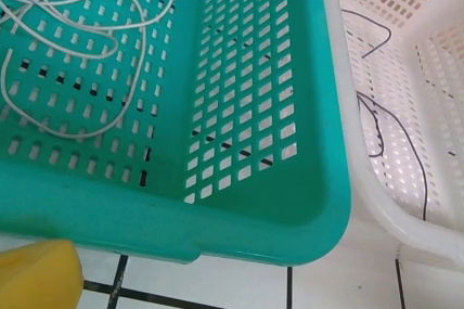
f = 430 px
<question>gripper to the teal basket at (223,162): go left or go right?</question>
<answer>From what I can see, left.</answer>
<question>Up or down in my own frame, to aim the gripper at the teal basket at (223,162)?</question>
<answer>For pointing at the teal basket at (223,162), the required vertical shift in the gripper frame is down.</answer>
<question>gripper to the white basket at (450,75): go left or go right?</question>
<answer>From what I can see, right.</answer>
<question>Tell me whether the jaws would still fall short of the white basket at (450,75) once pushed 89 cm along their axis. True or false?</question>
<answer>false</answer>
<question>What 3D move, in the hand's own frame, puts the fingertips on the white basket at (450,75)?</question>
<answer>It's 18 cm right, 11 cm down and 36 cm forward in the gripper's frame.</answer>
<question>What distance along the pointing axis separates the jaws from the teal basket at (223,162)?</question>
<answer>Approximately 11 cm.</answer>
